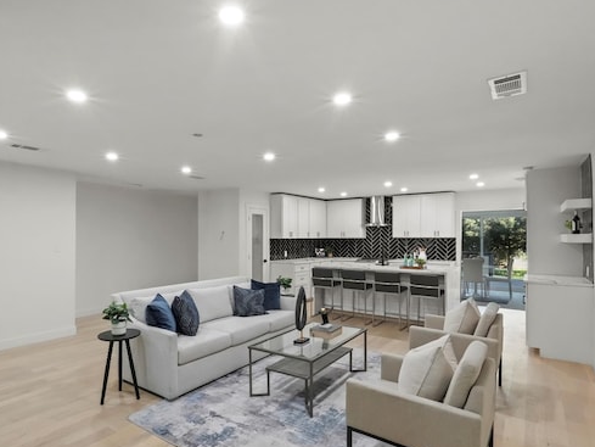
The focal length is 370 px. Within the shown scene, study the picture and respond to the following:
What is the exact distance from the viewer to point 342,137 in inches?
144

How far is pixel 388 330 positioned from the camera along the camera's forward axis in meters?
5.70

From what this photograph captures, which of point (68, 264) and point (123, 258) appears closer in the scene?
point (68, 264)

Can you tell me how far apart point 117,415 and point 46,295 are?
2.89 meters

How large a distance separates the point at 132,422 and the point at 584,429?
11.4 feet

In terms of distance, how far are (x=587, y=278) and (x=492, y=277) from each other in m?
3.27

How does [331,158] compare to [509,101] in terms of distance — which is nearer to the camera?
[509,101]

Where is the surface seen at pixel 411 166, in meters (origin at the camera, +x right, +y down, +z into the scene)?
(1.53, -0.77, 5.19)

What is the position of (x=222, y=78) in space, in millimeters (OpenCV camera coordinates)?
(-470, -886, 2247)

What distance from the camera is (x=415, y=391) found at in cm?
210

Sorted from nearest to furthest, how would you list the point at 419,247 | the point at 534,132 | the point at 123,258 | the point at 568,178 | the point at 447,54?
the point at 447,54, the point at 534,132, the point at 568,178, the point at 123,258, the point at 419,247

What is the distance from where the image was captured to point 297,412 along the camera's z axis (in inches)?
117

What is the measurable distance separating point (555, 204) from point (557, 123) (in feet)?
8.09

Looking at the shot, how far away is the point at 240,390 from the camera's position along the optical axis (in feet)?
11.0

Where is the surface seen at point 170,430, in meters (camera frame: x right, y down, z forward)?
(-0.95, 1.55, 2.62)

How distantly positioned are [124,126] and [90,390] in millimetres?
2474

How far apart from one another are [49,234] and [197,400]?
3415mm

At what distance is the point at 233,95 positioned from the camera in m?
2.52

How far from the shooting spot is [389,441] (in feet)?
6.76

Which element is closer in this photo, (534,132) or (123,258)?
(534,132)

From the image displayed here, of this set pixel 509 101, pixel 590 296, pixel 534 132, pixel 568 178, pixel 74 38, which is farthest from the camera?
pixel 568 178

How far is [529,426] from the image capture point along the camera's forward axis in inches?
116

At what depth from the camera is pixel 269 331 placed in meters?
4.38
